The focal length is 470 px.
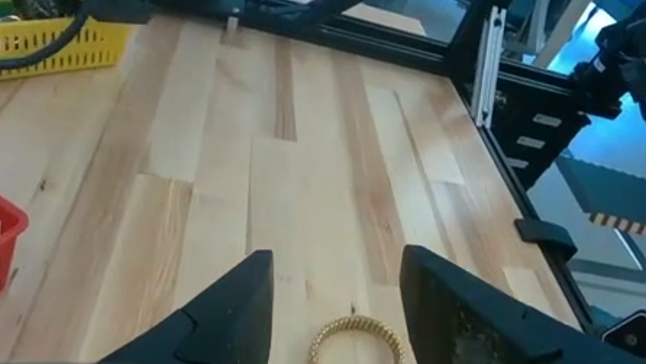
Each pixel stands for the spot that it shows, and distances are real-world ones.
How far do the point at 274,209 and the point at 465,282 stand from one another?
294 mm

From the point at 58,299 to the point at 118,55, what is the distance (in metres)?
0.257

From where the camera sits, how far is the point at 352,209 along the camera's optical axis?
40.3cm

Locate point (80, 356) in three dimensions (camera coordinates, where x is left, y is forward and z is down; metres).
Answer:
(0.132, 0.246, 0.094)

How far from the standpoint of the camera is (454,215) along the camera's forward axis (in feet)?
1.444

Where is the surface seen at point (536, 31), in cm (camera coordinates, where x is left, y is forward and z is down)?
(-91.3, 205.1, -64.6)

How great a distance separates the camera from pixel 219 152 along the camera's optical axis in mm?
400

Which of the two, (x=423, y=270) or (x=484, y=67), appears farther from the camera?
(x=484, y=67)

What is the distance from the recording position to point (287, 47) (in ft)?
1.906

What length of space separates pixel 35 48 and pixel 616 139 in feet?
10.237

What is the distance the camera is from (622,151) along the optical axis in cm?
271.1

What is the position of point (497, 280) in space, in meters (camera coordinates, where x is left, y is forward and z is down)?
(-0.144, 0.394, 0.082)

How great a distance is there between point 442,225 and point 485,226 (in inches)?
1.90

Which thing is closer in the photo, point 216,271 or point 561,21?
point 216,271

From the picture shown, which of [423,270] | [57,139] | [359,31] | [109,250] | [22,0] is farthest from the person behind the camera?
[359,31]

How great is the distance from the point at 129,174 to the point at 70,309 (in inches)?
4.65

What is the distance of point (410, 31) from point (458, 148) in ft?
0.934

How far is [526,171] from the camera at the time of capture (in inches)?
30.53

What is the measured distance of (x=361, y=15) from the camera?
0.719 m

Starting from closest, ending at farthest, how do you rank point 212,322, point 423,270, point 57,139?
point 212,322 → point 423,270 → point 57,139

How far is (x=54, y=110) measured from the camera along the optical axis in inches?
14.69

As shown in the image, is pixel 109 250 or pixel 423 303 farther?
pixel 109 250

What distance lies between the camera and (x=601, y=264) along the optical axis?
1.893 m
